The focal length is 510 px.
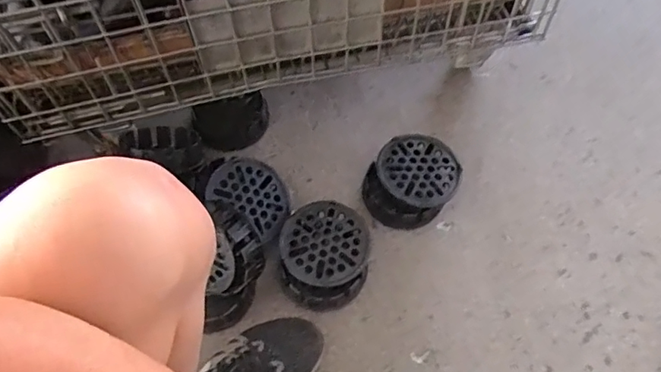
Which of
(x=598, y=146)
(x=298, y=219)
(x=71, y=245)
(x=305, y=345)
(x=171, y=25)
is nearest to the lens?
(x=71, y=245)

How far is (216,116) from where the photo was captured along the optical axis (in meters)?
0.904

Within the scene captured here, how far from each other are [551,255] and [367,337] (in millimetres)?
315

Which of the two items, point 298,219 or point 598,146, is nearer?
point 298,219

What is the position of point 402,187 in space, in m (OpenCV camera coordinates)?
(0.111, 0.002, 0.788)

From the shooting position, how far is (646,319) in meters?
0.738

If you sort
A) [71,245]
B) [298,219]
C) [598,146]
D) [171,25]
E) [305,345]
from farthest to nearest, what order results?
[598,146], [298,219], [305,345], [171,25], [71,245]

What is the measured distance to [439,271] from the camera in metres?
0.785

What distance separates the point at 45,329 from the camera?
231 mm

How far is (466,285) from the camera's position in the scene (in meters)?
0.774

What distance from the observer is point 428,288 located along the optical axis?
77.1 centimetres

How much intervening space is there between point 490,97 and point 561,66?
0.509 ft

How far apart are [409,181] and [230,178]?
0.276 metres

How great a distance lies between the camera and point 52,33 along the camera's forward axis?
0.581 m

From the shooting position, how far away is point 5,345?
0.690 ft

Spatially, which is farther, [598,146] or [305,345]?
[598,146]

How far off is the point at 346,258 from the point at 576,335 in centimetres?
35.0

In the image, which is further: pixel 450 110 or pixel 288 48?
pixel 450 110

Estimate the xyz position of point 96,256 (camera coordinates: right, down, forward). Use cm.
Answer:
(-12.4, 3.7, 26.8)

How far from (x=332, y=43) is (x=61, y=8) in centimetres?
32.9

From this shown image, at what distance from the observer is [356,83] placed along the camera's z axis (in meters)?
0.940

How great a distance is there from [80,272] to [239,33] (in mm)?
438

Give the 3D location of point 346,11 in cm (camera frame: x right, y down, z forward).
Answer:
(2.0, -22.4, 65.1)
